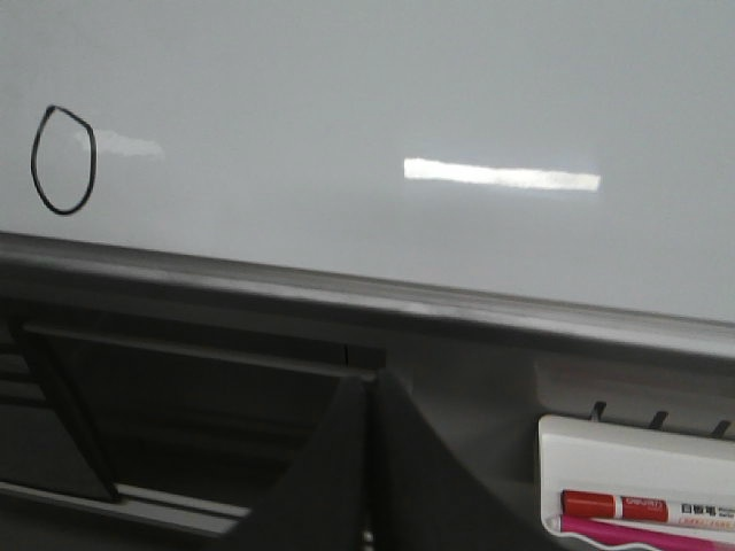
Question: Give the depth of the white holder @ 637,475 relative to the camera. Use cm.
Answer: roughly 38.1 cm

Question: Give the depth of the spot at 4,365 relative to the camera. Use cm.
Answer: roughly 48.1 cm

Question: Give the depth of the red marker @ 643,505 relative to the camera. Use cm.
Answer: roughly 36.1 cm

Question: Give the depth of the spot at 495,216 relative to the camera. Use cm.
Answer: roughly 29.1 cm

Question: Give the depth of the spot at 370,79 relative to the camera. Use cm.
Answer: roughly 28.7 cm

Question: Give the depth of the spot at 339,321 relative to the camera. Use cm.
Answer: roughly 32.1 cm

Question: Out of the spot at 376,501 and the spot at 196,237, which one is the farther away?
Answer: the spot at 196,237

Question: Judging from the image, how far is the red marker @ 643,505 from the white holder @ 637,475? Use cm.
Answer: roughly 2.4 cm

